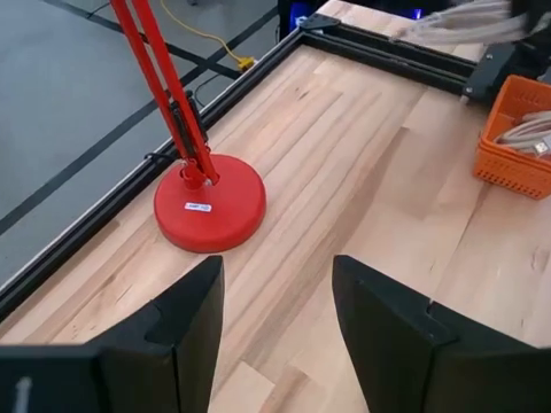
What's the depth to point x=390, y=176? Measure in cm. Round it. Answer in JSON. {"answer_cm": 53}
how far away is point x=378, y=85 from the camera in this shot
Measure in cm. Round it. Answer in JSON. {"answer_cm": 65}
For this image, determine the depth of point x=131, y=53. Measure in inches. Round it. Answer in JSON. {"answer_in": 90}
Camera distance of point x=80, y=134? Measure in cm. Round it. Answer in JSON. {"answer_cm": 184}
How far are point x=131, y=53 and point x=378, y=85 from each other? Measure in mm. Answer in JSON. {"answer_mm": 2102}
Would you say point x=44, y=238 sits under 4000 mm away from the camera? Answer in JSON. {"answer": true}
